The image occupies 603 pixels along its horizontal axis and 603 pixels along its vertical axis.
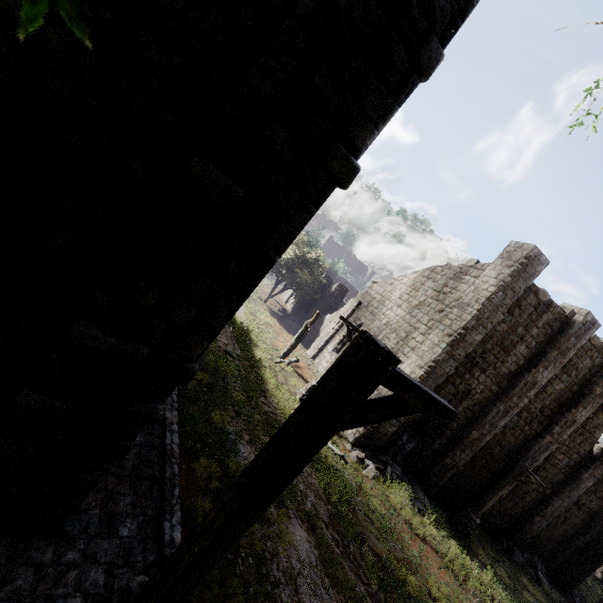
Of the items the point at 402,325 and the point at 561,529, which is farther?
the point at 561,529

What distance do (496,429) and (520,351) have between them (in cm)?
431

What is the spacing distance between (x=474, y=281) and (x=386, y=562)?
12281 mm

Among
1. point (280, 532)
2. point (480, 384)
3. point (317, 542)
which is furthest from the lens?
point (480, 384)

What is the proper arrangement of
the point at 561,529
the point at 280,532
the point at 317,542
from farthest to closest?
1. the point at 561,529
2. the point at 317,542
3. the point at 280,532

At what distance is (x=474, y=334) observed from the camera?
13.9 m

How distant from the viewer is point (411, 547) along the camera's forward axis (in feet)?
34.8

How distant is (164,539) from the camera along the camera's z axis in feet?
15.7

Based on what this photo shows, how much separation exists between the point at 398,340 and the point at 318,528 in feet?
35.7

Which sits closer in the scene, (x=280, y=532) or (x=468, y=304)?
(x=280, y=532)

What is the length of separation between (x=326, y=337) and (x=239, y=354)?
977 cm

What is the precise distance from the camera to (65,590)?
3695 millimetres

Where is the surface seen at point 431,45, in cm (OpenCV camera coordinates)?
(128, -253, 298)

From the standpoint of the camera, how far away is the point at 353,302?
2325 cm

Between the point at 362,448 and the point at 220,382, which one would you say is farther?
the point at 362,448

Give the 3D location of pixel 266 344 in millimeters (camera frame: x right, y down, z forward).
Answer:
(-2254, 2735, 19234)

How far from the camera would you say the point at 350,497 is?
1085cm

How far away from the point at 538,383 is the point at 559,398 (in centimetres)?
252

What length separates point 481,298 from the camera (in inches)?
536

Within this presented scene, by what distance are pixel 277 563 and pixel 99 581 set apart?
13.3ft

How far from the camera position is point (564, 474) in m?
18.6

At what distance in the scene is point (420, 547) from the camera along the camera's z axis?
1109 cm

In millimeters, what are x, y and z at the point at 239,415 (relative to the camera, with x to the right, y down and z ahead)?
(-2165, 3983, 10578)
